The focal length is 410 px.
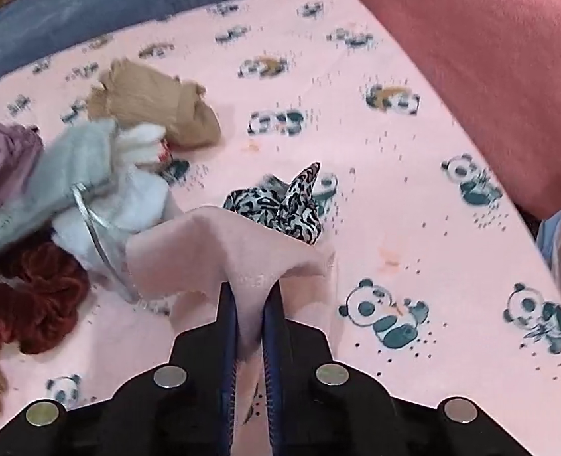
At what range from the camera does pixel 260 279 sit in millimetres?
119

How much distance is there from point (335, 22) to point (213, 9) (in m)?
0.137

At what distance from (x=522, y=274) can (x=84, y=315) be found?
20.8cm

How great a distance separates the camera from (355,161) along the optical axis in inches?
8.57

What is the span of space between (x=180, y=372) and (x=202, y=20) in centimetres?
36.9

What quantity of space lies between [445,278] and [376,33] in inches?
8.73

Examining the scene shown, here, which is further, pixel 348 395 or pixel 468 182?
pixel 468 182

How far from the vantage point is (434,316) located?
0.525 feet

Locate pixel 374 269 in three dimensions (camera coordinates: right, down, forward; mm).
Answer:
(42, 19, 178)

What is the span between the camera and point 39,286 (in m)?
0.168

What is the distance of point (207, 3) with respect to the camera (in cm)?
60.5

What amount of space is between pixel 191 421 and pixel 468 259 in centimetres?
14.6

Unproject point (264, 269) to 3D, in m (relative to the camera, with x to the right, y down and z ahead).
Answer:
(-0.005, 0.012, 0.122)

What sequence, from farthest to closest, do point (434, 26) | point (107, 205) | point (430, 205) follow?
point (434, 26) > point (430, 205) > point (107, 205)

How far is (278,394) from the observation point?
0.078 m

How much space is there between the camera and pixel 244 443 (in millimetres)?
142

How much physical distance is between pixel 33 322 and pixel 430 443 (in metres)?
0.170

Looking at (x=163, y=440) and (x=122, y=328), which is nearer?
(x=163, y=440)

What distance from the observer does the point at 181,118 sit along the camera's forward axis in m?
0.213

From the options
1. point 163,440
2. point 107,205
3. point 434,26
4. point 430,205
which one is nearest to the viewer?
point 163,440

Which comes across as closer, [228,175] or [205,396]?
[205,396]

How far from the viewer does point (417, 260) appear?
0.177m

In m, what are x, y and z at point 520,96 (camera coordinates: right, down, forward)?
(0.227, -0.117, 0.323)
